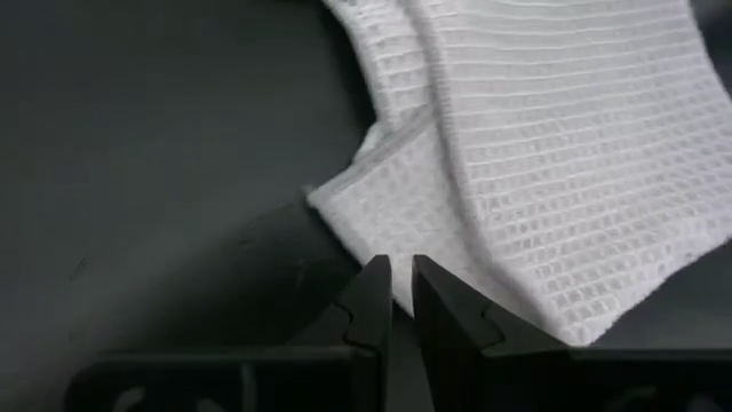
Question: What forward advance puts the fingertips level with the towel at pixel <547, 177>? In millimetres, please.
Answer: The axial distance from the jaws to the towel at pixel <547, 177> is 66 millimetres.

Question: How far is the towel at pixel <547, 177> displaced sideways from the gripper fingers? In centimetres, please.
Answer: I need to move sideways to line up with the towel at pixel <547, 177>, and the move is 7.1 centimetres to the right.

